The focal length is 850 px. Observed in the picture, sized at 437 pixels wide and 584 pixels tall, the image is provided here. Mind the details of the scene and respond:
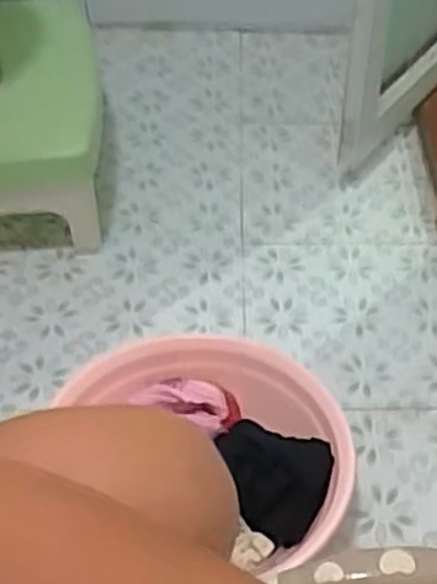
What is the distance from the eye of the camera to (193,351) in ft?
3.245

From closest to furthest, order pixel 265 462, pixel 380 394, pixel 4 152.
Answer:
pixel 265 462 < pixel 380 394 < pixel 4 152

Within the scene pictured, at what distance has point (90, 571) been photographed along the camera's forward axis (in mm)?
308

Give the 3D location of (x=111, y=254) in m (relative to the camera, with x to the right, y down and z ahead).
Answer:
(-0.153, -0.052, 1.266)

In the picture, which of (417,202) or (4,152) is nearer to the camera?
(4,152)

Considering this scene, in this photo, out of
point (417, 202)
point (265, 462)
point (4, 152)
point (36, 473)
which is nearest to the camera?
point (36, 473)

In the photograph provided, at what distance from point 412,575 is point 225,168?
41.95 inches

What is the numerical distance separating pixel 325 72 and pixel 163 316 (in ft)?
2.076

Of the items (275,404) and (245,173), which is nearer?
(275,404)

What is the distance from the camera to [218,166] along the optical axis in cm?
141.2

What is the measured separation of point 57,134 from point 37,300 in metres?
0.223

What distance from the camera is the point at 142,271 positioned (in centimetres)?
124.8

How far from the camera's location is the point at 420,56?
142.3 centimetres

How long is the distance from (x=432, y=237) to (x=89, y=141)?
511mm

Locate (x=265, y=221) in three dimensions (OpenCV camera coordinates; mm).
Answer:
(71, -103, 1280)

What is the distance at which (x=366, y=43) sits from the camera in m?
1.228

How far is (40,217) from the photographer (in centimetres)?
124.9

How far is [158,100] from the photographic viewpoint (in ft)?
5.180

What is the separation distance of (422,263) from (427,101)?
402 millimetres

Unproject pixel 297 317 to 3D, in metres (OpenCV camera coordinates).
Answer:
(0.107, 0.034, 1.148)

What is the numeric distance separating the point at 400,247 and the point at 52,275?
506 millimetres

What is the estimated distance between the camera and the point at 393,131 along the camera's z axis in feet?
4.629
